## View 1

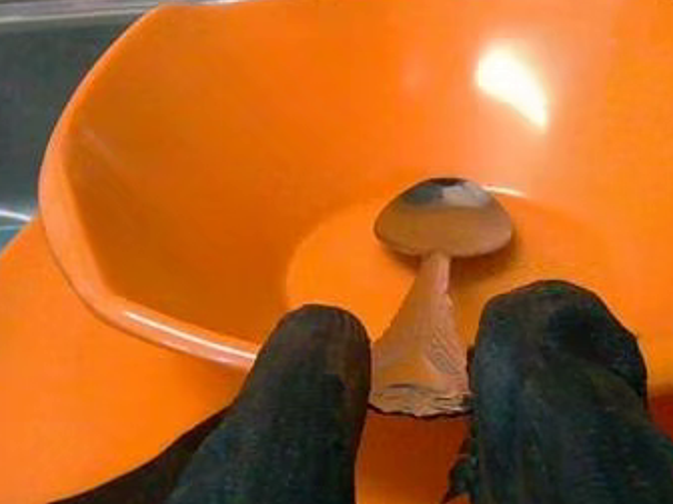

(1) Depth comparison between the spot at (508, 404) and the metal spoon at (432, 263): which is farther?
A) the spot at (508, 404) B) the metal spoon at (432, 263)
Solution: B)
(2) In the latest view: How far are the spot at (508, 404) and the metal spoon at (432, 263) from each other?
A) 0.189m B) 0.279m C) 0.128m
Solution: C)
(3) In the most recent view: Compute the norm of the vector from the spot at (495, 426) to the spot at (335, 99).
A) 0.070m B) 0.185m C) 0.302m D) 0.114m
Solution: B)
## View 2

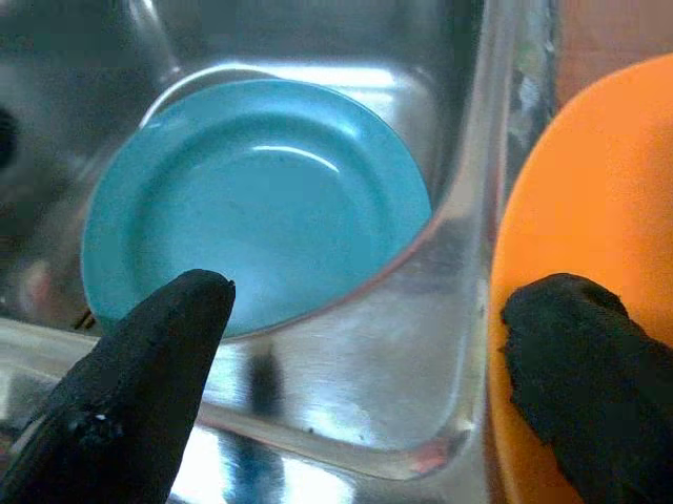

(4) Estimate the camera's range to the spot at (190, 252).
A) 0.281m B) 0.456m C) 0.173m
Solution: A)
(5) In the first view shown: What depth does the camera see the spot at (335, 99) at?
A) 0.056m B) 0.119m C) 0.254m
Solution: C)
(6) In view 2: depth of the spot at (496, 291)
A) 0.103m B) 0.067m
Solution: A)
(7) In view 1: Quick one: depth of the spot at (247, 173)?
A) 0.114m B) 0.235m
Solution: B)
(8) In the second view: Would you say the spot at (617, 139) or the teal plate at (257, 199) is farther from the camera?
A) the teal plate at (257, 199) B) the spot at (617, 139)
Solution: A)
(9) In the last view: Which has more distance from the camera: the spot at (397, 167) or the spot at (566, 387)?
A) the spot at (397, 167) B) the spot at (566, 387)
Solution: A)
